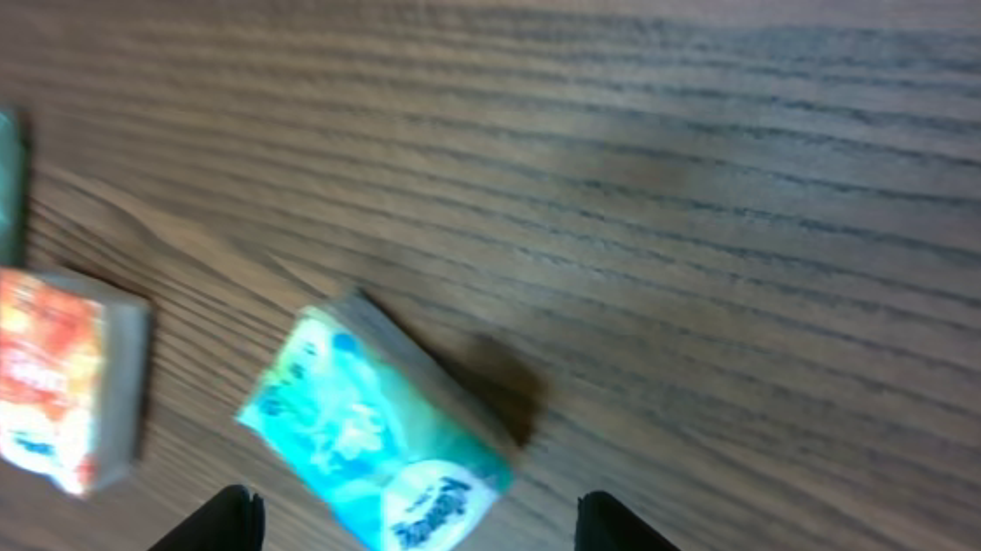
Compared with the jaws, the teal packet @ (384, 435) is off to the left.
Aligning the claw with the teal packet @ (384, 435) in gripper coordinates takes 13 mm to the left and 22 mm down.
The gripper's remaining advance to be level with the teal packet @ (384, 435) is 52 mm.
